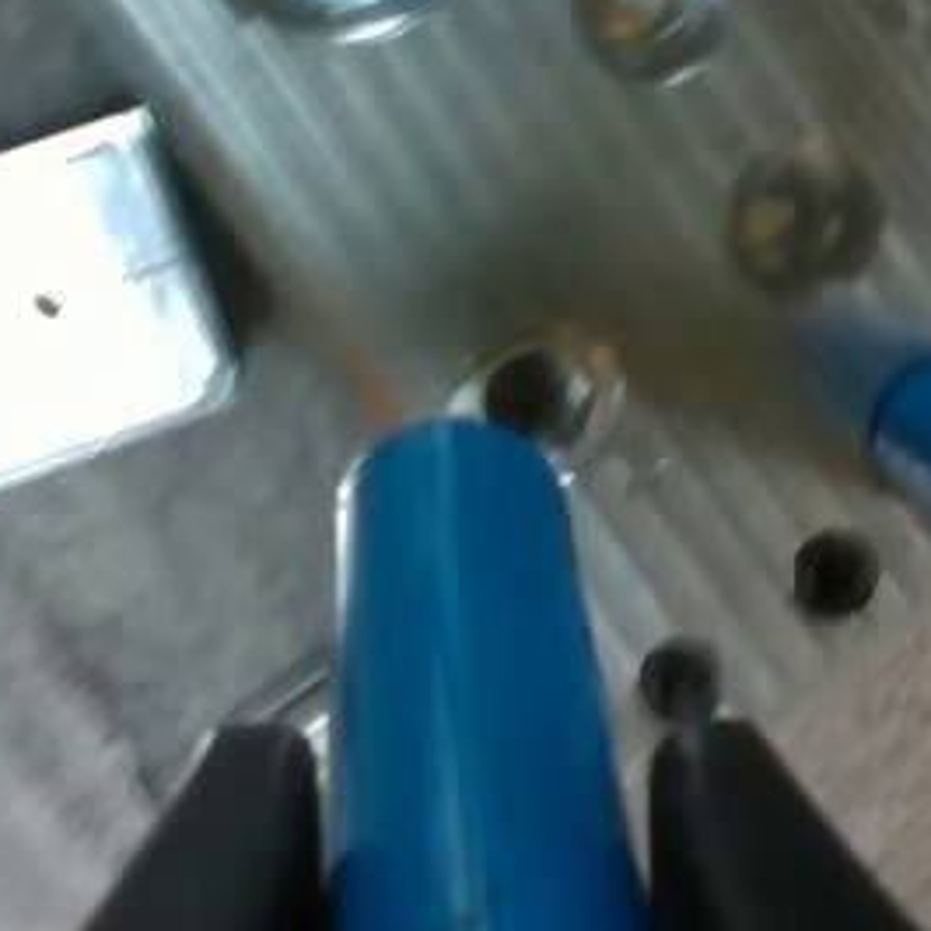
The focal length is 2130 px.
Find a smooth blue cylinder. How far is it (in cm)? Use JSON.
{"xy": [481, 862], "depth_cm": 10.2}
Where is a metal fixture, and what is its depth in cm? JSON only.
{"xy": [40, 302], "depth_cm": 26.9}
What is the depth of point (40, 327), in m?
0.270
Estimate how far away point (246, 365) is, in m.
0.301
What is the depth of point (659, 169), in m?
0.243
